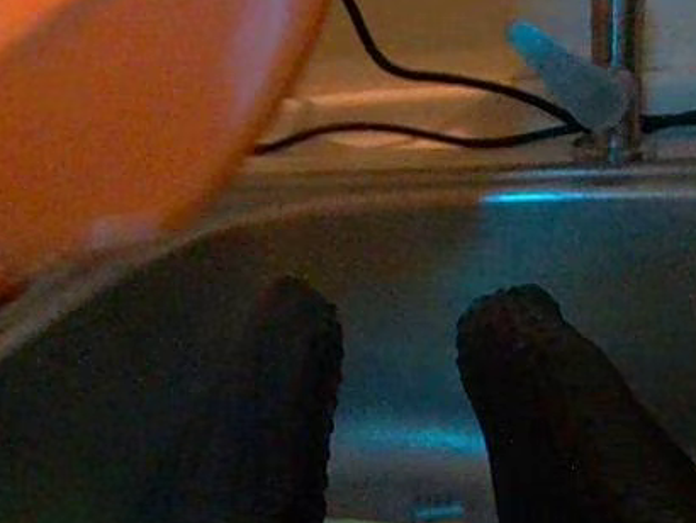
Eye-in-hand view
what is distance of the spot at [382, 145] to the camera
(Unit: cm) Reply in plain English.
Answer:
Seen from the camera, the spot at [382, 145] lies at a depth of 45.1 cm.
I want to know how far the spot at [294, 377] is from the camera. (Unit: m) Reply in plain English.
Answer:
The estimated depth of the spot at [294, 377] from the camera is 0.076 m.
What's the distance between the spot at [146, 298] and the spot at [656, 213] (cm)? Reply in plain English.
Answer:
In the real scene, the spot at [146, 298] and the spot at [656, 213] are separated by 25.4 cm, point to point.
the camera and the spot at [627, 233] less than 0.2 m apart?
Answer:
No
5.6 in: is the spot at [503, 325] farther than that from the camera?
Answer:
No
